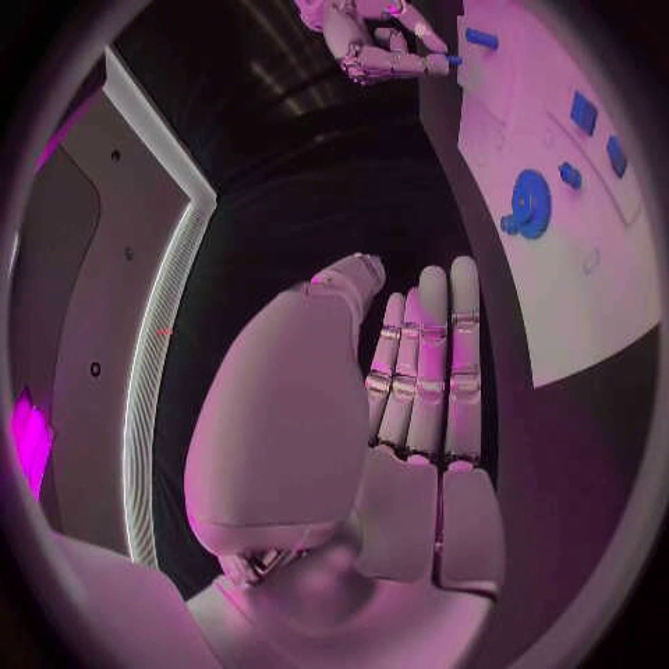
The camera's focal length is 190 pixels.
Which one is farther, camera-wise: the point at <257, 194> or the point at <177, 367>?
Answer:
the point at <257, 194>
What is the depth value of the point at <489, 247>?
Answer:
253 millimetres
How far is the point at <167, 329> from me, looking through this camera?
Answer:
938 millimetres
